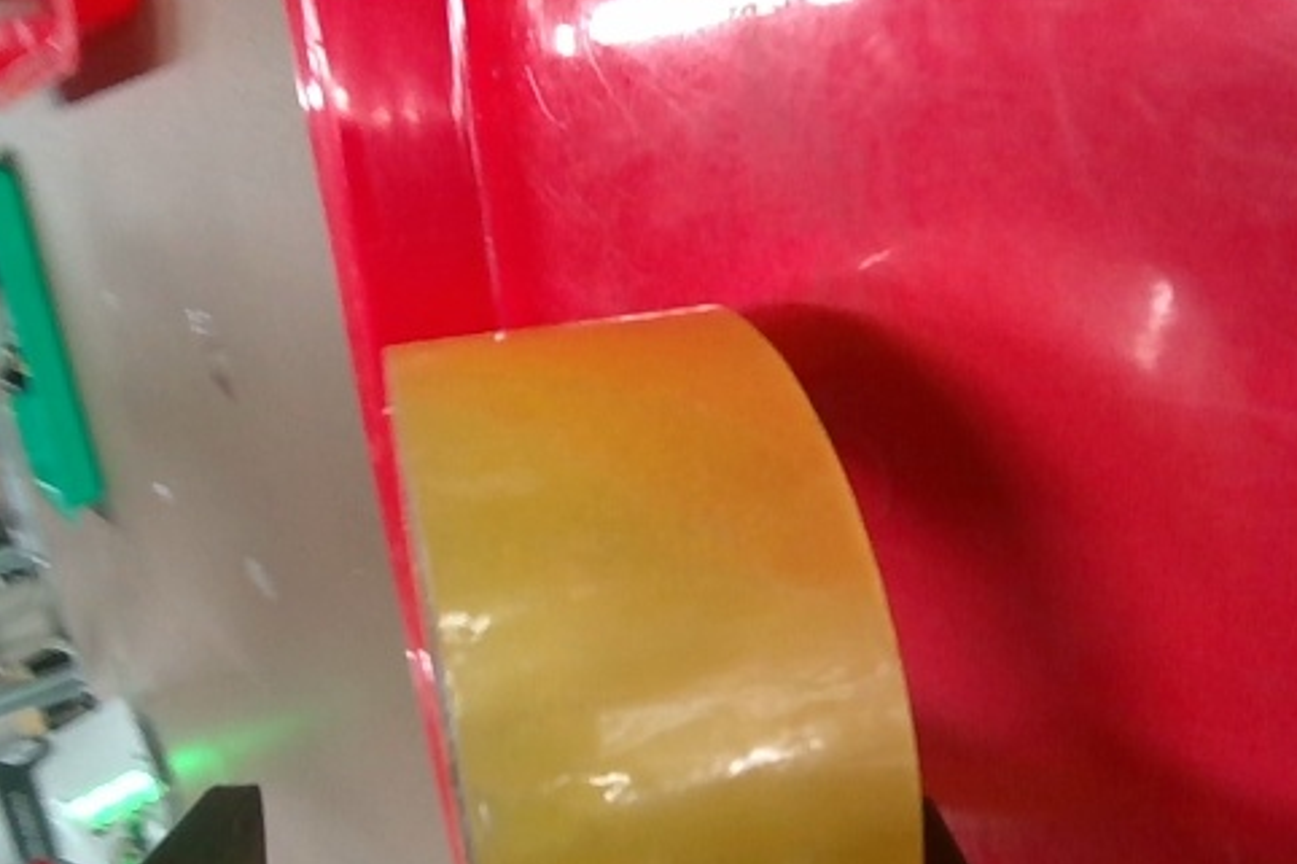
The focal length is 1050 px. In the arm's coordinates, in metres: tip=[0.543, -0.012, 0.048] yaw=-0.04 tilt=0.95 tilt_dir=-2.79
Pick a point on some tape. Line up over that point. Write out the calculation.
Tape: pixel (671, 663)
Spot straight below the gripper: (800, 692)
Offset right in the image ≈ 0.037 m (as if seen from straight overhead; perspective puts the point's pixel left of the landing spot)
Offset up in the image ≈ 0.058 m
Image right, in the arm's axes = (cos(yaw), sin(yaw)) = (cos(-0.04), sin(-0.04)) = (0.999, -0.040)
Image up, in the arm's axes = (-sin(yaw), cos(yaw)) = (0.040, 0.999)
Move = offset right × image right + offset up × image up = 0.037 × (0.999, -0.040) + 0.058 × (0.040, 0.999) = (0.039, 0.056) m
Goal = tip + move = (0.543, -0.012) + (0.039, 0.056) = (0.582, 0.044) m
Length of the move = √(0.039² + 0.056²) = 0.068 m
Already lined up (within 0.02 m)? 0.068 ≥ 0.02, so no
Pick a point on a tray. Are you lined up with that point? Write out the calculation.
Tray: pixel (1077, 122)
Spot straight below the gripper: (800, 692)
Offset right in the image ≈ 0.038 m
Offset up in the image ≈ 0.106 m
Image right, in the arm's axes = (cos(yaw), sin(yaw)) = (cos(-0.04), sin(-0.04)) = (0.999, -0.040)
Image up, in the arm's axes = (-sin(yaw), cos(yaw)) = (0.040, 0.999)
Move = offset right × image right + offset up × image up = 0.038 × (0.999, -0.040) + 0.106 × (0.040, 0.999) = (0.042, 0.104) m
Goal = tip + move = (0.543, -0.012) + (0.042, 0.104) = (0.585, 0.092) m
Length of the move = √(0.042² + 0.104²) = 0.112 m
Lined up (within 0.02 m)? 0.112 ≥ 0.02, so no
